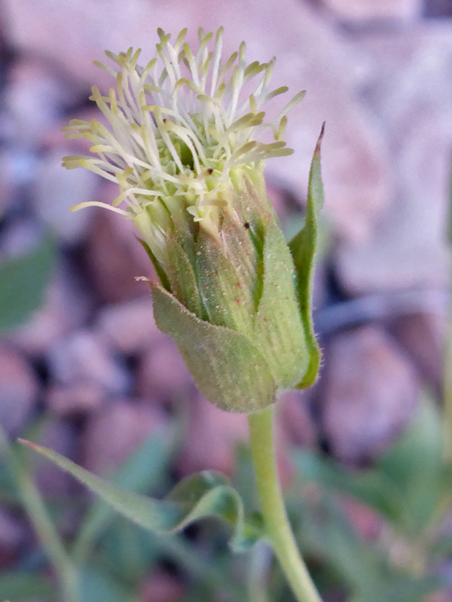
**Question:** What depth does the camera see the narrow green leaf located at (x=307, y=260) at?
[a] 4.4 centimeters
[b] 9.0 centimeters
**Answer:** [a] 4.4 centimeters

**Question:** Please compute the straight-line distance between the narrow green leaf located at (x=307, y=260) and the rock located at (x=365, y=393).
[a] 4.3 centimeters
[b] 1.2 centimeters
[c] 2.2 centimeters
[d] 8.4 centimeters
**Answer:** [d] 8.4 centimeters

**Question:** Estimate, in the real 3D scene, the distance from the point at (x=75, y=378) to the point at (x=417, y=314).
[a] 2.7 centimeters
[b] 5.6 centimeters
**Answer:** [b] 5.6 centimeters

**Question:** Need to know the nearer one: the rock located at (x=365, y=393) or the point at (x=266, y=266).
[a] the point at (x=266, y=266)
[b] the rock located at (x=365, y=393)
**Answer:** [a] the point at (x=266, y=266)

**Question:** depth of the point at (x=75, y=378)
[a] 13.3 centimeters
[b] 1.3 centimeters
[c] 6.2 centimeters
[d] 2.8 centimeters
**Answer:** [a] 13.3 centimeters

